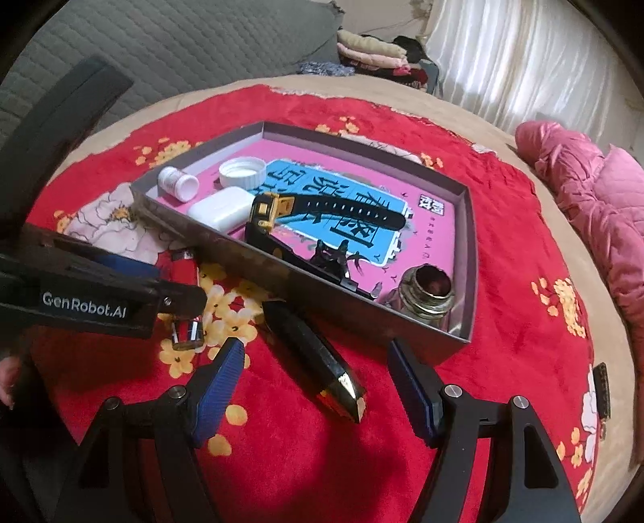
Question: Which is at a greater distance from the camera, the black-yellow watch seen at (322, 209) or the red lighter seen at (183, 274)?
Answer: The black-yellow watch.

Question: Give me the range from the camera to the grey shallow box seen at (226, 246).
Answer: About 15.3 cm.

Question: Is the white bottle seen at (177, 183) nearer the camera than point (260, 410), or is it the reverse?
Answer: Point (260, 410).

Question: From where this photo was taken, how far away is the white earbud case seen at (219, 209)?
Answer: About 17.9 cm.

